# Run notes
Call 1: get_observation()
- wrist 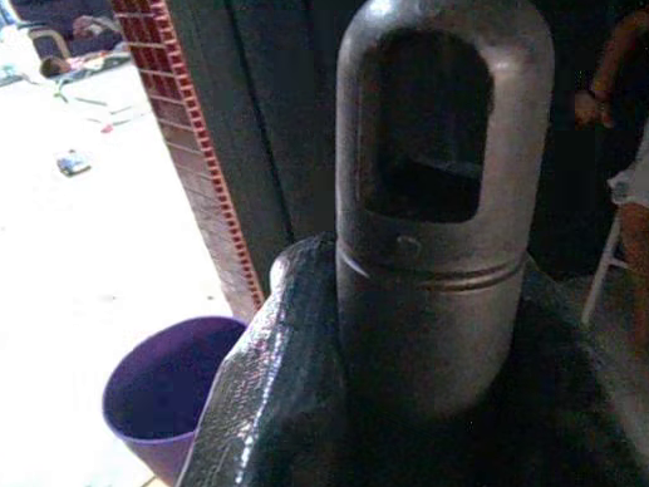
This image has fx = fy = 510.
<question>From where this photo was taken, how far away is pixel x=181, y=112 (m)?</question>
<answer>0.914</answer>
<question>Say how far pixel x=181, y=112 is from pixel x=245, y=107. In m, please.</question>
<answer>0.112</answer>
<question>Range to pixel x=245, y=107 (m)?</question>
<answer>0.929</answer>
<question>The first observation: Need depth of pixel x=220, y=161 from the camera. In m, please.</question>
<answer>0.958</answer>
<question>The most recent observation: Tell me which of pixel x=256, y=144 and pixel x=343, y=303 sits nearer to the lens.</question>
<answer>pixel x=343, y=303</answer>
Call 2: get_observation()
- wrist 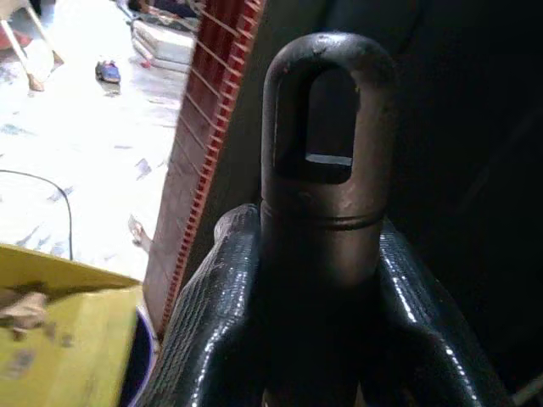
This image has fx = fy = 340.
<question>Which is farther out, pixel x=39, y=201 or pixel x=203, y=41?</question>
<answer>pixel x=39, y=201</answer>
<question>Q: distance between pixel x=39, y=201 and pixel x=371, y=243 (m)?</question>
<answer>1.333</answer>
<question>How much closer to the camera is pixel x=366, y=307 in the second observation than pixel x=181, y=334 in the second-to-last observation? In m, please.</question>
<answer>0.912</answer>
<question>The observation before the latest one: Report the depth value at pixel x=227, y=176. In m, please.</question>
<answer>0.979</answer>
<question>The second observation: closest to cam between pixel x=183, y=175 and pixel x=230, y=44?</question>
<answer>pixel x=230, y=44</answer>
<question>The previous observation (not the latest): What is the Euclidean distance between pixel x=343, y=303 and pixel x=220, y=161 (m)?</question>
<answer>0.927</answer>
